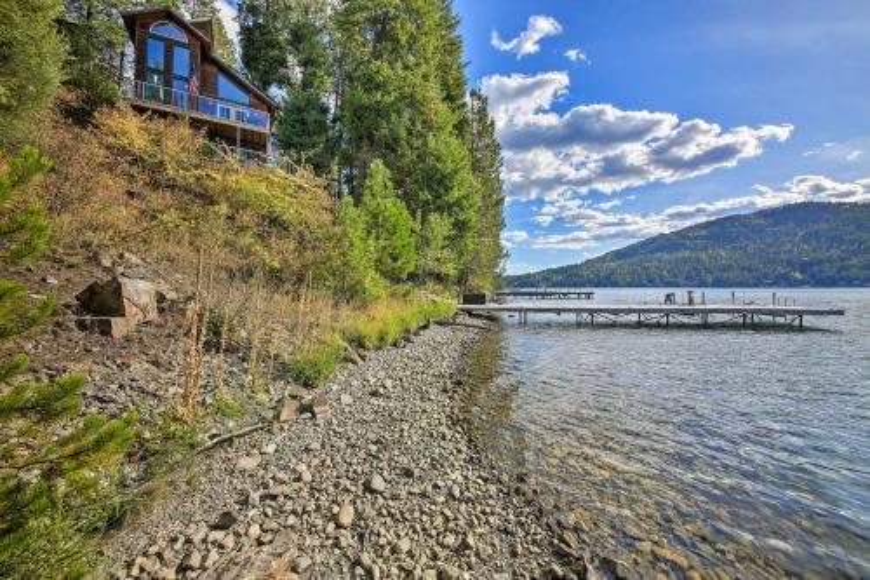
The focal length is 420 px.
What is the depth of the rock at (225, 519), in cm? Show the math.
Opposite edges: (213, 530), (232, 511)
Physical span ≈ 28.4 cm
Apparent span = sqrt((232 - 213)^2 + (530 - 511)^2) = 27 px
Distance = focal length * physical span / apparent span = 420 * 28.4 / 27 = 441.8 cm
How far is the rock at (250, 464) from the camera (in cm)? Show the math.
Opposite edges: (235, 465), (260, 461)
Physical span ≈ 34.9 cm
Apparent span = sqrt((260 - 235)^2 + (465 - 461)^2) = 25 px
Distance = focal length * physical span / apparent span = 420 * 34.9 / 25 = 586.3 cm
